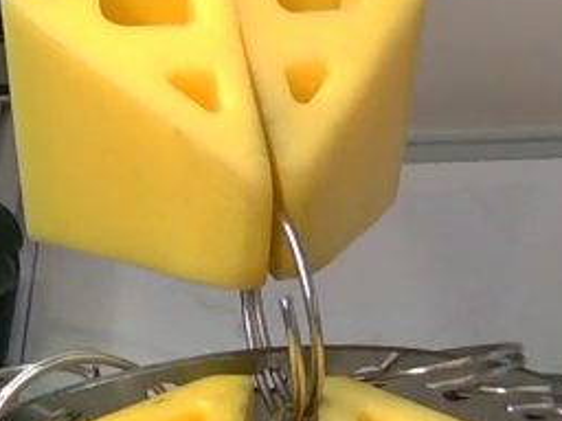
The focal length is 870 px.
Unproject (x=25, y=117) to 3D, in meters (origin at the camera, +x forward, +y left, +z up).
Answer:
(0.096, 0.029, 0.011)

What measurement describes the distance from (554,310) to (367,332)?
0.137 meters

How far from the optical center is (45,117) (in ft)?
0.309

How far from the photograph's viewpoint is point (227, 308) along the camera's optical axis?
0.603m

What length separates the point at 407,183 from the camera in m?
0.724

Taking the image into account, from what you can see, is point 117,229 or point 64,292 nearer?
point 117,229

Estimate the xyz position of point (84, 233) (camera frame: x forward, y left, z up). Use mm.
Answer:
(101, 23, -3)

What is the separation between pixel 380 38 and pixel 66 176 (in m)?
0.038

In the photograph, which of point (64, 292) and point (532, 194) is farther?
point (532, 194)

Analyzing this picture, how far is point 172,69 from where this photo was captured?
8.6 cm

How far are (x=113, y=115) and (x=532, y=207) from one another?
0.658m

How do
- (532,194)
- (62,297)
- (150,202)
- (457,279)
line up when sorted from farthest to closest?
(532,194) → (457,279) → (62,297) → (150,202)

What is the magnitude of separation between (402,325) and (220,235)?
0.528 meters

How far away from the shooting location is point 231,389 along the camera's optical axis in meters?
0.088

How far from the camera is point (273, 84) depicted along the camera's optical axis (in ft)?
0.288

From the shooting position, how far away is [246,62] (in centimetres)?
8.9

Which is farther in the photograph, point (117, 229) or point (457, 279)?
point (457, 279)

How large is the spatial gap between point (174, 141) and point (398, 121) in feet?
0.100

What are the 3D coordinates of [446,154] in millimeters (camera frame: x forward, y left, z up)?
(773, -148, 51)

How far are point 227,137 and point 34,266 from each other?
1.855ft

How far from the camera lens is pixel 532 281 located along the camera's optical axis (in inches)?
25.27

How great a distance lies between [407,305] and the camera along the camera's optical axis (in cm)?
61.4

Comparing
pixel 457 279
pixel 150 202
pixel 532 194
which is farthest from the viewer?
pixel 532 194
